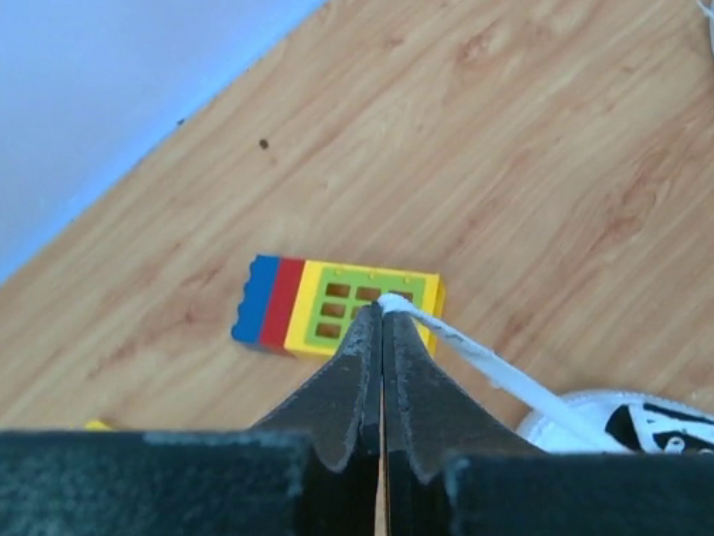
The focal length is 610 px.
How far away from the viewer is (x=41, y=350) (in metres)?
0.501

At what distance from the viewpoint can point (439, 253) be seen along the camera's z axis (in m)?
0.446

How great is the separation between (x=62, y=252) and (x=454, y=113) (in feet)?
1.147

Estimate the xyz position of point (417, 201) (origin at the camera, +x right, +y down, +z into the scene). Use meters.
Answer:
(0.047, -0.051, 0.465)

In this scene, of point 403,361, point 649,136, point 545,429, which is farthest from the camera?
point 649,136

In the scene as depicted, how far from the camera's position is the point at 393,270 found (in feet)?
1.357

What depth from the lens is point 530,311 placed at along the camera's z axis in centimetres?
41.4

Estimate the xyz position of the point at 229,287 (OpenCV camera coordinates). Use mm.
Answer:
(-97, 15, 478)

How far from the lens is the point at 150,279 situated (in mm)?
499

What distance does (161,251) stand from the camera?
507 millimetres

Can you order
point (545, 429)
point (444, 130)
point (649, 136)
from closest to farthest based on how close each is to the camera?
point (545, 429), point (649, 136), point (444, 130)

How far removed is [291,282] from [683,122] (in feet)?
1.018

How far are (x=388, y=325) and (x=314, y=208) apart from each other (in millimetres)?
362

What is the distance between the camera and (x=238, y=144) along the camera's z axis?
52.8cm

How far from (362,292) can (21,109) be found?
289mm

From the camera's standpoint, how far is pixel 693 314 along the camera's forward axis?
15.20 inches

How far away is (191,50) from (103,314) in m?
0.232

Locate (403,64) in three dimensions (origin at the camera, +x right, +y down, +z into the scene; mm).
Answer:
(40, -175, 517)

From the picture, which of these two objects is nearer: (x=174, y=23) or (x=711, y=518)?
(x=711, y=518)

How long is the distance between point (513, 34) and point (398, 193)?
172 millimetres

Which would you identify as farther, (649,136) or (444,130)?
(444,130)

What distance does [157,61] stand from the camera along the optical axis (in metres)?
0.510

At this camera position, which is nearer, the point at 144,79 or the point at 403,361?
the point at 403,361
